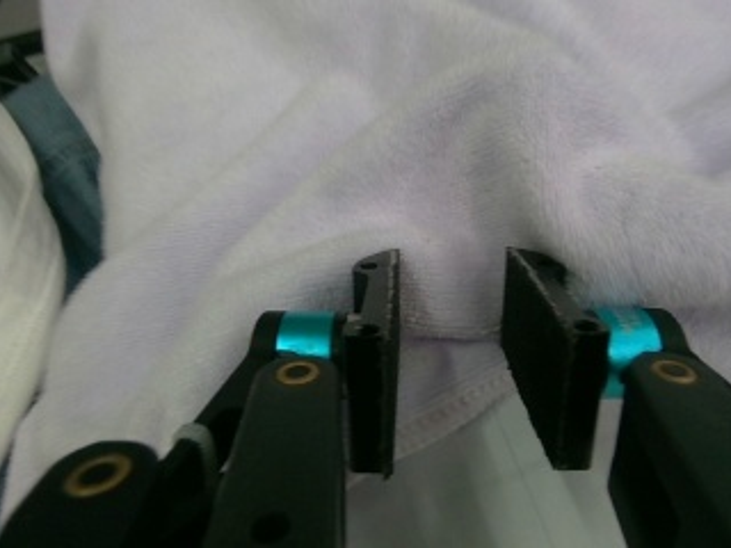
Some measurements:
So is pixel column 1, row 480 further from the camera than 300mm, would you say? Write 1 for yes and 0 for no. 0
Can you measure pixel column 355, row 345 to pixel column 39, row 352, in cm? 20.2cm
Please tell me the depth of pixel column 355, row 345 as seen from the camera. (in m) 0.074m
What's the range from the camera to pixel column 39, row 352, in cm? 22.1cm
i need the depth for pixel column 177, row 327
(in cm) 12.2cm
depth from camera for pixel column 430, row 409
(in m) 0.123m
